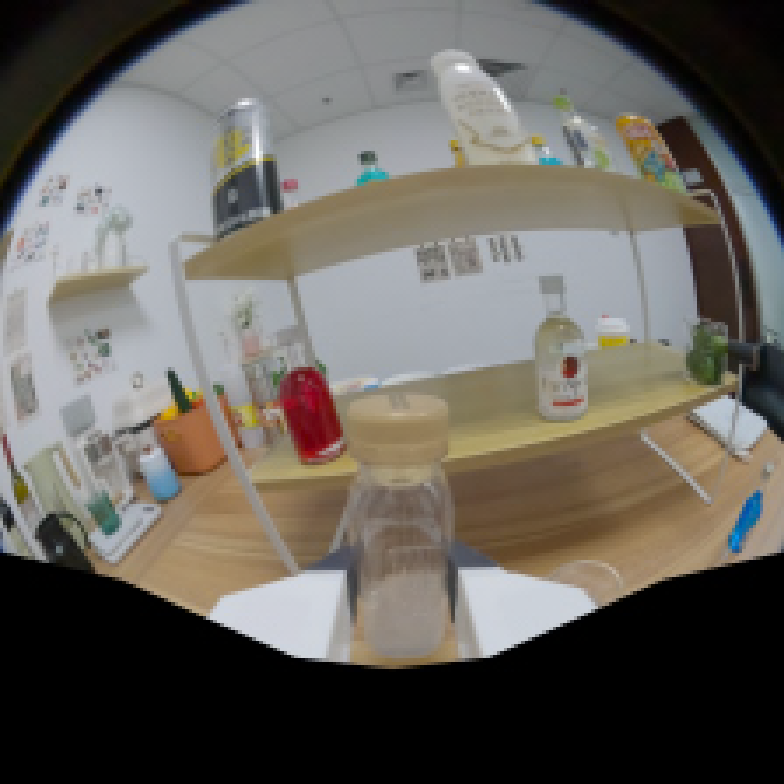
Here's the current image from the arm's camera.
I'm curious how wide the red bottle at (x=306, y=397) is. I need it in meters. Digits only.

0.032

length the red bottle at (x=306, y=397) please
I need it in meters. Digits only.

0.068

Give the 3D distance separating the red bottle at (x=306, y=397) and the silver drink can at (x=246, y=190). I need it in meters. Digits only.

0.153

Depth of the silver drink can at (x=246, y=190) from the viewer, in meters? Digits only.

0.154

